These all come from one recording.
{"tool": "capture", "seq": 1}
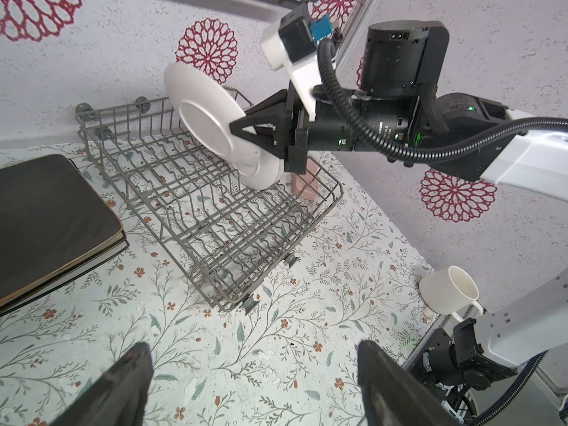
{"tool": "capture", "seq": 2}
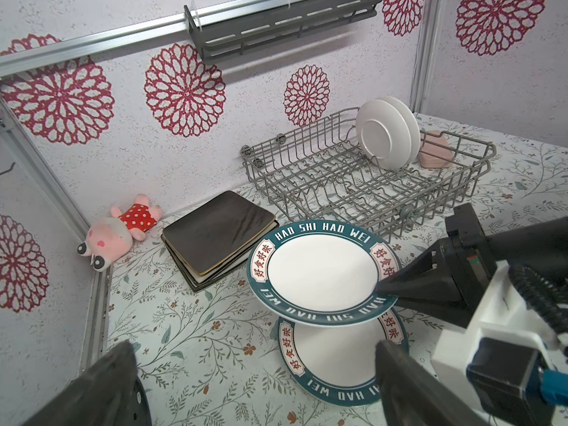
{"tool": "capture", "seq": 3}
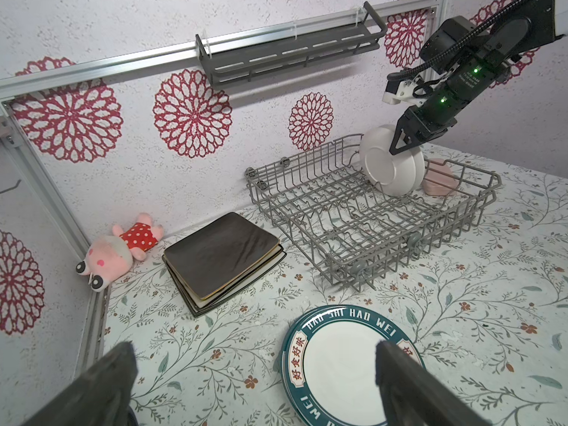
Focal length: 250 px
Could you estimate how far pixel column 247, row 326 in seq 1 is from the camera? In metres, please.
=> 0.446 m
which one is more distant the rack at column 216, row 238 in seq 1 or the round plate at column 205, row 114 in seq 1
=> the rack
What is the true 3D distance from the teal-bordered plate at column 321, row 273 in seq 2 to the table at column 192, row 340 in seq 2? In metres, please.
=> 0.258 m
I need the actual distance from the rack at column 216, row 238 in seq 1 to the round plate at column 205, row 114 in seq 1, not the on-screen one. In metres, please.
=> 0.259 m
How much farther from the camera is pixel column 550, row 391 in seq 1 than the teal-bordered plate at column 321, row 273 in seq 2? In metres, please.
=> 0.358 m
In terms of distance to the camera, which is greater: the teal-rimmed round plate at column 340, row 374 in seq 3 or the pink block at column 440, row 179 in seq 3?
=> the pink block
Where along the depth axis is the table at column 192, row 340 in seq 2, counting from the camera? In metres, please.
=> 0.418 m
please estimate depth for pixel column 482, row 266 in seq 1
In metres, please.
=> 0.748 m
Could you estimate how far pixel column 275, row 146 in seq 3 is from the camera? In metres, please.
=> 0.803 m
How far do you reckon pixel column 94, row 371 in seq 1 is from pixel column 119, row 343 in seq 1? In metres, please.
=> 0.040 m
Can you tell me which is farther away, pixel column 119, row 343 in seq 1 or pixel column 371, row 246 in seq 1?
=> pixel column 371, row 246 in seq 1
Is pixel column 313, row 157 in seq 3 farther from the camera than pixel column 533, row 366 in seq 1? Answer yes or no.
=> yes
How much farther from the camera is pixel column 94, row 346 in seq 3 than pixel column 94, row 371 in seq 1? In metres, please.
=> 0.135 m
